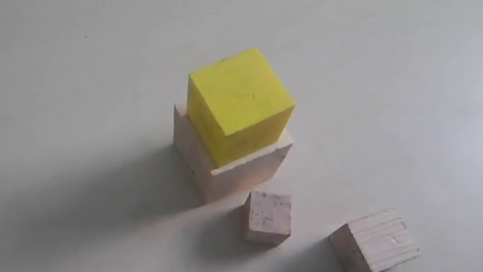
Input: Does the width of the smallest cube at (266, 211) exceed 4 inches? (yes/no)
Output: No.
